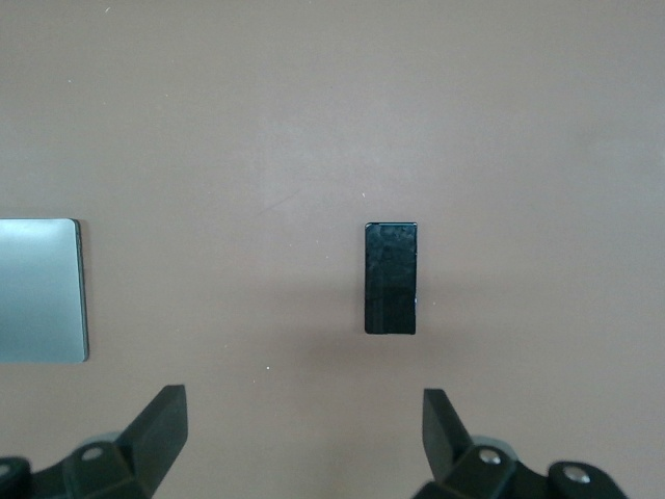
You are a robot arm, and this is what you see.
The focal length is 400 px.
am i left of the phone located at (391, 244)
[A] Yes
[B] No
A
